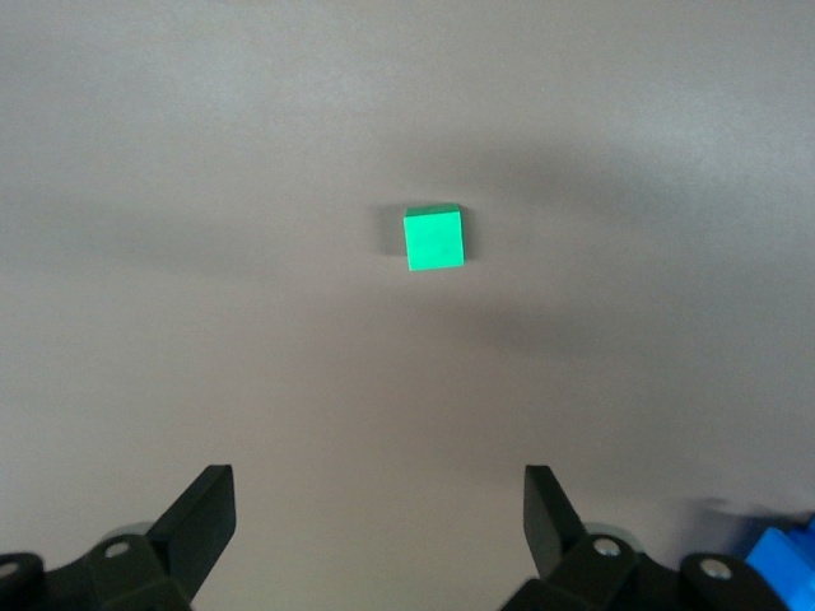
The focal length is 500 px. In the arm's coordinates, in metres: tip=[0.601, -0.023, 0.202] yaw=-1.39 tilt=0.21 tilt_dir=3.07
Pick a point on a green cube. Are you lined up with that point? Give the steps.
Green cube: pixel (433, 239)
Where the gripper would land: (411, 315)
Offset right in the picture ≈ 0.017 m
Offset up in the picture ≈ 0.061 m
Picture right, in the arm's axes = (cos(yaw), sin(yaw)) = (cos(-1.39), sin(-1.39)) = (0.180, -0.984)
Picture up, in the arm's axes = (-sin(yaw), cos(yaw)) = (0.984, 0.180)
Move = offset right × picture right + offset up × picture up = 0.017 × (0.180, -0.984) + 0.061 × (0.984, 0.180) = (0.063, -0.006) m
Goal = tip + move = (0.601, -0.023) + (0.063, -0.006) = (0.664, -0.029) m
Length of the move = √(0.063² + (-0.006)²) = 0.063 m
Lined up (within 0.02 m)? 0.063 ≥ 0.02, so no
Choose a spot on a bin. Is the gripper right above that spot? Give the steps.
Bin: pixel (783, 561)
Where the gripper would land: (411, 315)
Offset right in the picture ≈ 0.279 m
Offset up in the picture ≈ -0.185 m
Picture right, in the arm's axes = (cos(yaw), sin(yaw)) = (cos(-1.39), sin(-1.39)) = (0.180, -0.984)
Picture up, in the arm's axes = (-sin(yaw), cos(yaw)) = (0.984, 0.180)
Move = offset right × picture right + offset up × picture up = 0.279 × (0.180, -0.984) + (-0.185) × (0.984, 0.180) = (-0.132, -0.308) m
Goal = tip + move = (0.601, -0.023) + (-0.132, -0.308) = (0.469, -0.331) m
Length of the move = √((-0.132)² + (-0.308)²) = 0.335 m
Lined up (within 0.02 m)? 0.335 ≥ 0.02, so no
